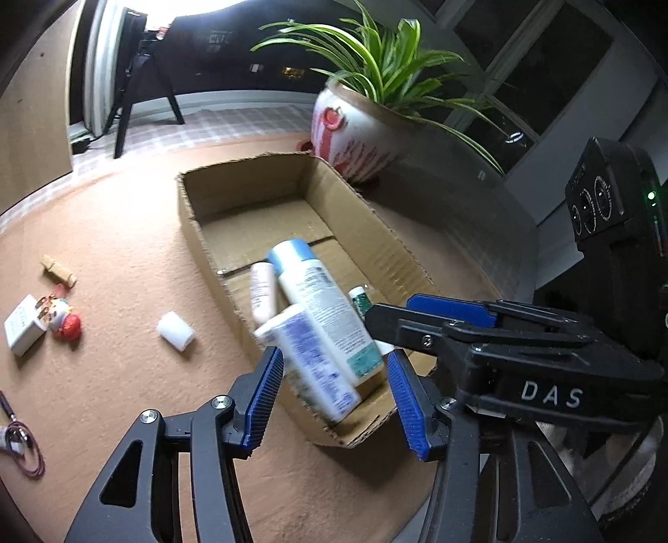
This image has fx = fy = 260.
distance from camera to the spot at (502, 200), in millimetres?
890 millimetres
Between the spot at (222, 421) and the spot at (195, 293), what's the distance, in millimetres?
165 millimetres
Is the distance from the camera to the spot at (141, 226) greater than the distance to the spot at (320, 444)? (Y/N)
Y
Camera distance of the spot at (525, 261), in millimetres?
625 millimetres
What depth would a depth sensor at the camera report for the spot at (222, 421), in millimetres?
69 millimetres
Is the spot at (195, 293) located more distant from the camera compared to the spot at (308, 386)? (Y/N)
Y
